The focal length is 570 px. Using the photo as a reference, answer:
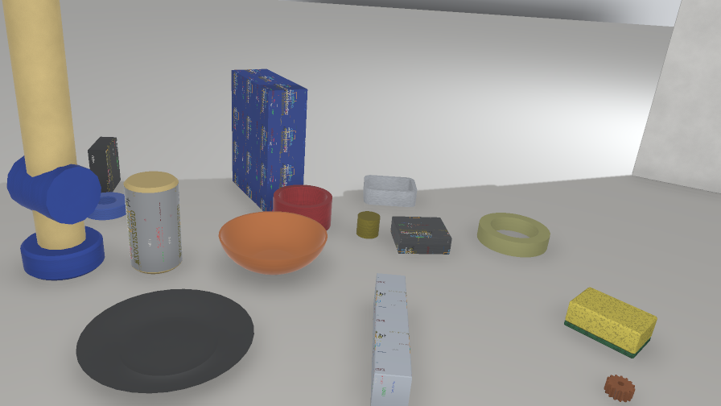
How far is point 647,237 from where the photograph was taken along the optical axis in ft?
3.223

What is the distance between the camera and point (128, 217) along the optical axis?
72.4 centimetres

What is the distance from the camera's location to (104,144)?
0.954m

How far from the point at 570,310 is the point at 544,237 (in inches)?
8.07

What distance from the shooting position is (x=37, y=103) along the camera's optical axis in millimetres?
647

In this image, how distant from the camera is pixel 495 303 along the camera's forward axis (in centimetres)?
75.1

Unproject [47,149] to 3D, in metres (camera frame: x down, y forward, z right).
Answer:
(-0.063, 0.669, -0.366)

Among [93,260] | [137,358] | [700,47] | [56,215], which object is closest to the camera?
[137,358]

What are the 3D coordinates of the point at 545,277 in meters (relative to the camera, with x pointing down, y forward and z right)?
(0.107, 0.825, 0.266)

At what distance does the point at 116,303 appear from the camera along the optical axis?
684mm

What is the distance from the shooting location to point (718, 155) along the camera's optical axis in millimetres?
1190

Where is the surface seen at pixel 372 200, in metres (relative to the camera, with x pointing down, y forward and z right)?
(-0.004, 1.013, 0.021)

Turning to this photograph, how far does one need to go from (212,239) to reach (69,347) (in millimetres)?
278

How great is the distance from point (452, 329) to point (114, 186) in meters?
0.638

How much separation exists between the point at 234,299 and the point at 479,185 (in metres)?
0.609

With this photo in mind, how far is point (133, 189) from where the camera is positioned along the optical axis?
701 mm

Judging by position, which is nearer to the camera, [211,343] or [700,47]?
[211,343]

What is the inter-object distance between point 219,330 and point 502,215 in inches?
20.52

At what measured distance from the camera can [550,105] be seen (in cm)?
188.0

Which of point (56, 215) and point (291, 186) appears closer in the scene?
point (56, 215)

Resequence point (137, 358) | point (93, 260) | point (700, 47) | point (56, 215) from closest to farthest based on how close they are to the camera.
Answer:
point (137, 358), point (56, 215), point (93, 260), point (700, 47)

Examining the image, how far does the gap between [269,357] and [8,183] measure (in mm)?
392

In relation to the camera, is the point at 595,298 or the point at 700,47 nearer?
the point at 595,298
